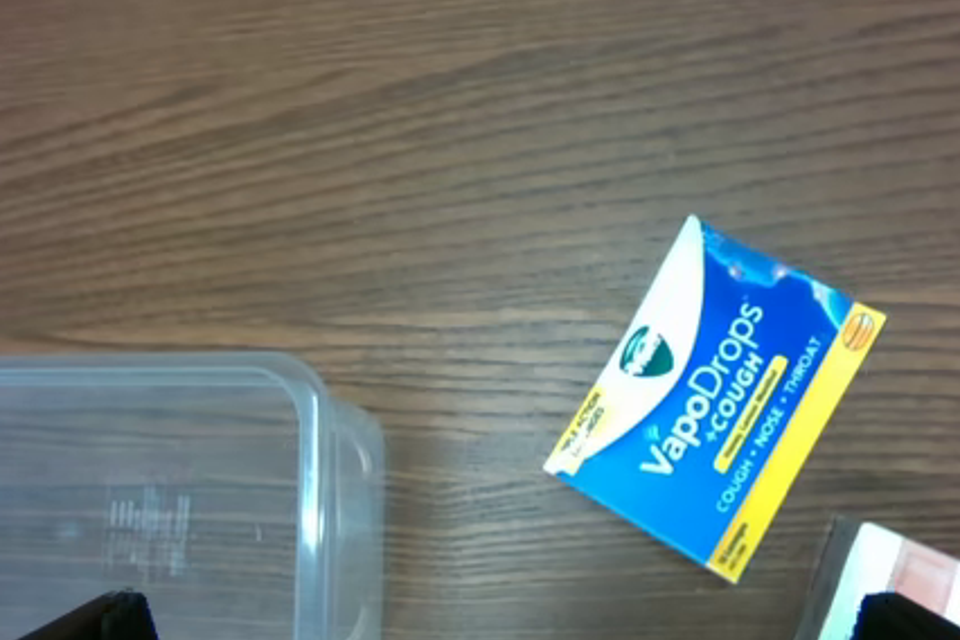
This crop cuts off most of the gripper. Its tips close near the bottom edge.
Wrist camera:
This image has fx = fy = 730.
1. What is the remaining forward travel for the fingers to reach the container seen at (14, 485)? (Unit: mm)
214
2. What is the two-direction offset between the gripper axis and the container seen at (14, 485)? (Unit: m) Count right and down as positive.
-0.23, 0.12
